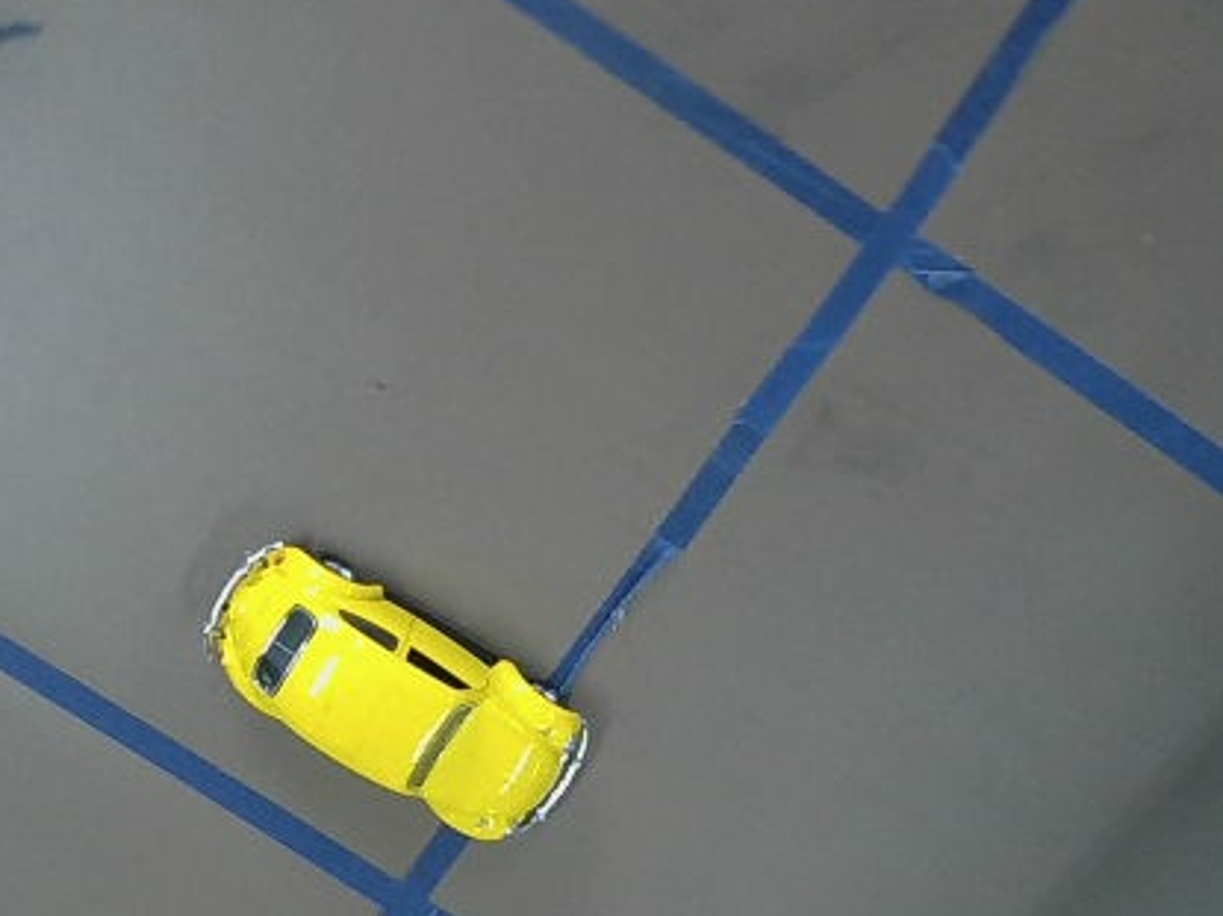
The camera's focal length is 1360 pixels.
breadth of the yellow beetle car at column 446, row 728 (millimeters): 46
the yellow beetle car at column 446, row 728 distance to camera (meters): 0.37
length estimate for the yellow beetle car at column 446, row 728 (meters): 0.11
